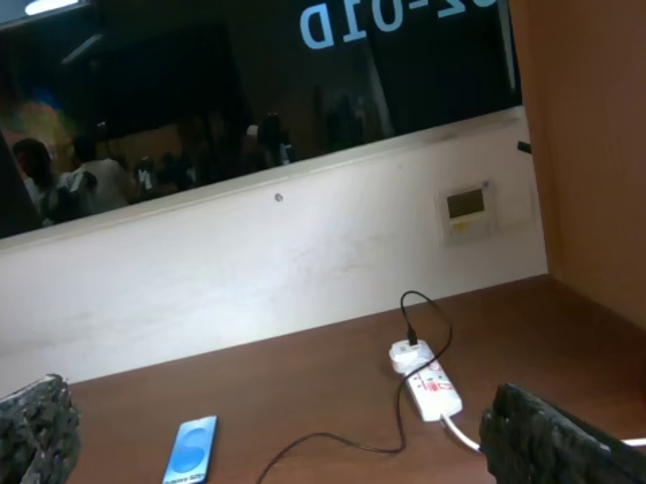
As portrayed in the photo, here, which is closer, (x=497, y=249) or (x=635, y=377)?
(x=635, y=377)

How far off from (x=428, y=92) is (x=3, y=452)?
1.012 metres

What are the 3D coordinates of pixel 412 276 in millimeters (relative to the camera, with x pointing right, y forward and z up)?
(207, 1049, -80)

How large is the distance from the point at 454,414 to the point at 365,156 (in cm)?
53.8

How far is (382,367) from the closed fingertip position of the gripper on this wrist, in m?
0.793

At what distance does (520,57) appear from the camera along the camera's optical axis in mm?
929

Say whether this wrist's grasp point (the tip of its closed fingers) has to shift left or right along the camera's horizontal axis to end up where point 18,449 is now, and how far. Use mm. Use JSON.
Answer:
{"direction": "left", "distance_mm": 45}

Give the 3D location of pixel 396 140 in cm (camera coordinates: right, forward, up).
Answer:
(15.7, 96.7, 22.1)

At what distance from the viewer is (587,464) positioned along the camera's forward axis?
69 mm

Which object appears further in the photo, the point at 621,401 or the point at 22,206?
the point at 22,206

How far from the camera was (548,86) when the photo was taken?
868 mm

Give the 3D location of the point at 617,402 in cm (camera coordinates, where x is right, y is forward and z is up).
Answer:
(42.2, 66.6, -23.2)

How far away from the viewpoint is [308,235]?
997 mm

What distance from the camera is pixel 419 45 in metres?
0.950

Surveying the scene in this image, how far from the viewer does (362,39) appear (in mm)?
937

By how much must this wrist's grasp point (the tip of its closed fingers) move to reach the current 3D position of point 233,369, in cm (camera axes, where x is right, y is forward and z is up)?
(-19.0, 85.6, -24.6)

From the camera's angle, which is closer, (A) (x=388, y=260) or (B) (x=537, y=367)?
(B) (x=537, y=367)

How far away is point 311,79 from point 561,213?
0.602 meters

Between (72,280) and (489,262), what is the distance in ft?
3.211

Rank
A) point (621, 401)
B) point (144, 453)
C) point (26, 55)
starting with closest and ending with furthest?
point (621, 401), point (144, 453), point (26, 55)

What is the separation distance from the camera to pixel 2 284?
0.959 meters

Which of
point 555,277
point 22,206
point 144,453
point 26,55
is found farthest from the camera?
point 555,277

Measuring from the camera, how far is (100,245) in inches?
37.72

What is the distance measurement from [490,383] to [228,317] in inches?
22.96

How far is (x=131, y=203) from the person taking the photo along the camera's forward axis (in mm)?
966

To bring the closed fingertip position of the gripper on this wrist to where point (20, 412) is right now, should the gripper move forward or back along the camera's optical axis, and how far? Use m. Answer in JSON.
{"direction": "back", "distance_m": 0.023}

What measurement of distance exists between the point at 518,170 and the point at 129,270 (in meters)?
0.908
